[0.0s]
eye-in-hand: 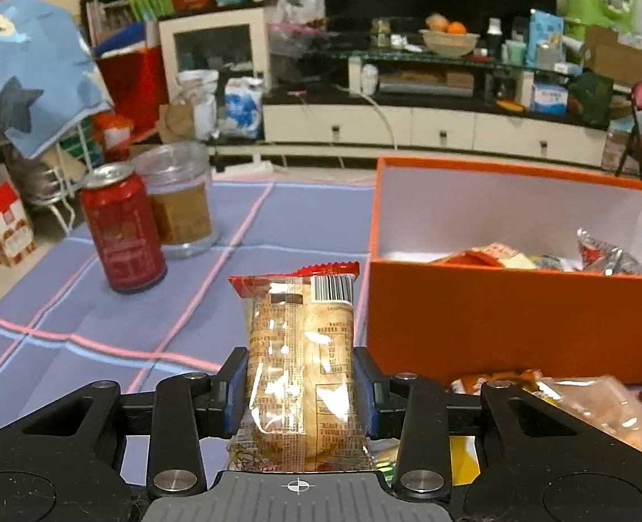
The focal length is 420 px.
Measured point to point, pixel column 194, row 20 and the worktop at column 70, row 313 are 157.4cm apart.
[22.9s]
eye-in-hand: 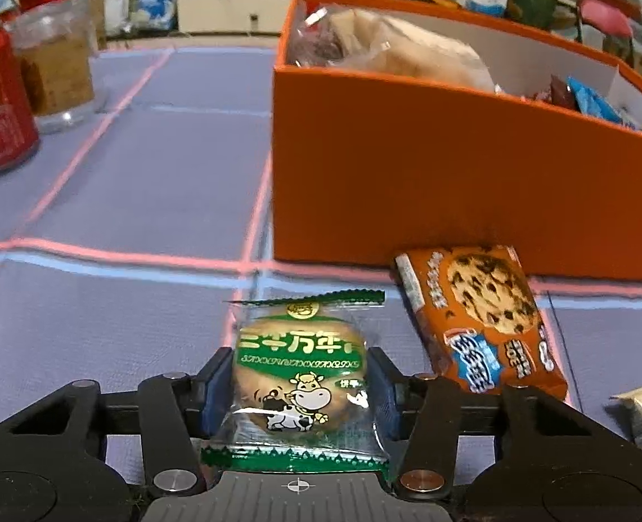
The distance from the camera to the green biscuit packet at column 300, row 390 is 13.0cm.
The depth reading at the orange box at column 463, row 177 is 17.3cm.
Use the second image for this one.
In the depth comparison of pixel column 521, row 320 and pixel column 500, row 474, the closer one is pixel column 500, row 474.
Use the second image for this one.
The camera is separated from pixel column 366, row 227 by 19.6cm.
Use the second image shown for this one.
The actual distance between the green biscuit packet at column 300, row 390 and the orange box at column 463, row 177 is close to 11.2cm.
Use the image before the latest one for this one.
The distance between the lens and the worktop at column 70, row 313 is 35.7cm.
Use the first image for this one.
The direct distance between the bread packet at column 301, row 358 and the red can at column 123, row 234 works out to 28.0cm.
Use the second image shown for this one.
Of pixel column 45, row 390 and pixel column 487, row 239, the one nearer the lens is pixel column 45, row 390.
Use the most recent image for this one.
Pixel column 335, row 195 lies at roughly 18.3cm from the camera.
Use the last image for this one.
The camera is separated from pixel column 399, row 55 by 16.5cm.
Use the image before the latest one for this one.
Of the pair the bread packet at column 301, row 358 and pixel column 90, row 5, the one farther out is pixel column 90, row 5.
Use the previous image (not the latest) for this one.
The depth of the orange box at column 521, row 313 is 23.0cm.
